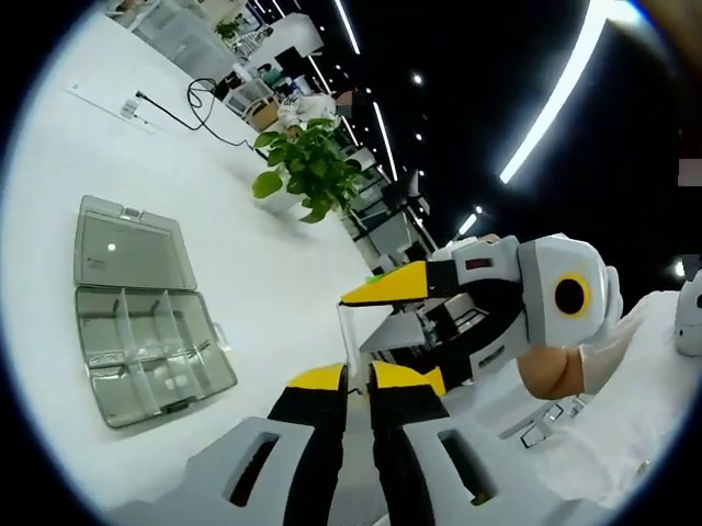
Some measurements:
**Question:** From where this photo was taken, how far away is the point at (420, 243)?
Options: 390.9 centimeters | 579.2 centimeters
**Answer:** 579.2 centimeters

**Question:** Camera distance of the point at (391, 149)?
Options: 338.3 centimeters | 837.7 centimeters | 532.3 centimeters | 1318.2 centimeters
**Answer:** 532.3 centimeters

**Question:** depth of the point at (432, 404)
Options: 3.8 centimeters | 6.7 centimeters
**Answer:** 6.7 centimeters

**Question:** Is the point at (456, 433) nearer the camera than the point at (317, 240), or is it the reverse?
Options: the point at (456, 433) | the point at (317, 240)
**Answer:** the point at (456, 433)

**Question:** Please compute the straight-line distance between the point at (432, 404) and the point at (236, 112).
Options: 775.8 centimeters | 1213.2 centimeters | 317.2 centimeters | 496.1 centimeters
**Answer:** 317.2 centimeters

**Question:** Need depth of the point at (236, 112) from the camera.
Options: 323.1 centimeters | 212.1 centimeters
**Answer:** 212.1 centimeters

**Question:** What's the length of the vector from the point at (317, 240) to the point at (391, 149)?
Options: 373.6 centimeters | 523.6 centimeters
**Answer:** 523.6 centimeters

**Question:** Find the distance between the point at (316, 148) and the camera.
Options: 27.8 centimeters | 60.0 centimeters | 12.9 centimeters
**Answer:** 60.0 centimeters

